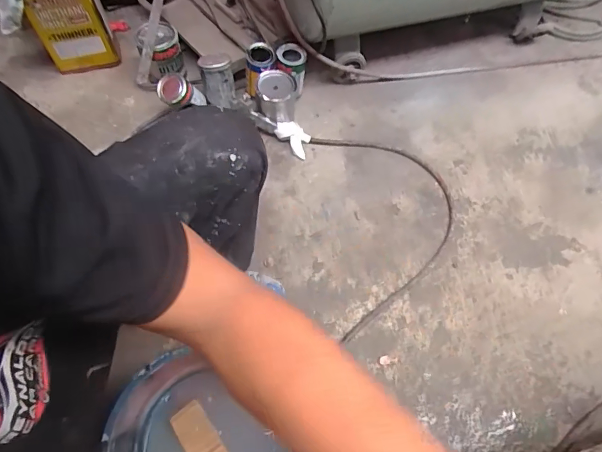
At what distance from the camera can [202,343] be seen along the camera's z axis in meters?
0.293

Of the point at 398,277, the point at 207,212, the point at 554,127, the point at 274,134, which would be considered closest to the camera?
the point at 207,212

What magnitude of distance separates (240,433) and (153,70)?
83.9 centimetres

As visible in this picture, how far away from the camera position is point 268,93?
968 mm

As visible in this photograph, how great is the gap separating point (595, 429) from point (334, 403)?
2.517 feet

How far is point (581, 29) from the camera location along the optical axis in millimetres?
1261

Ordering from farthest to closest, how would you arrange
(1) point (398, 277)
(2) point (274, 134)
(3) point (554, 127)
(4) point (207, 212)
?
1. (3) point (554, 127)
2. (2) point (274, 134)
3. (1) point (398, 277)
4. (4) point (207, 212)

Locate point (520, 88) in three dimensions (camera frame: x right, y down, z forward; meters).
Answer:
(0.613, -0.386, 1.183)

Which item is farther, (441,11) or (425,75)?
(425,75)

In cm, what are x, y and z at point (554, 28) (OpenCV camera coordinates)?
(73.2, -56.9, 121.8)

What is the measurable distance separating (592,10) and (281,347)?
1641 mm

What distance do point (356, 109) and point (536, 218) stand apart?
501mm

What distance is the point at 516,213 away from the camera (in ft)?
3.233

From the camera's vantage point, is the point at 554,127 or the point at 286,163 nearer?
the point at 286,163

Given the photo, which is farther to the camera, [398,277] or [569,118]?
[569,118]

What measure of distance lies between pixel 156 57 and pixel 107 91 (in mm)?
160

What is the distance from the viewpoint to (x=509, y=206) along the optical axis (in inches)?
39.09

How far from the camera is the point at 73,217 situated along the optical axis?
8.53 inches

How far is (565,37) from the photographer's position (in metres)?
1.227

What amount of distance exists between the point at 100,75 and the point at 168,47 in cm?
22.3

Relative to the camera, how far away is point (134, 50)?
1066 millimetres

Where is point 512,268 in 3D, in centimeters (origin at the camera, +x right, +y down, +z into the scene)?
(45.4, 9.2, 91.4)

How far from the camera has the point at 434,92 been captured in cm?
115.2
